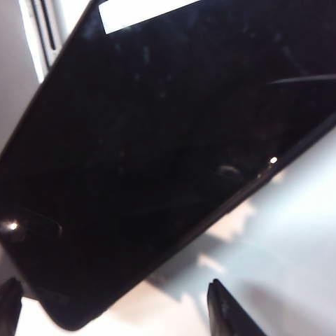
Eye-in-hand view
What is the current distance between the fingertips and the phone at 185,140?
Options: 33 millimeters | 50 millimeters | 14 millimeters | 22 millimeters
50 millimeters
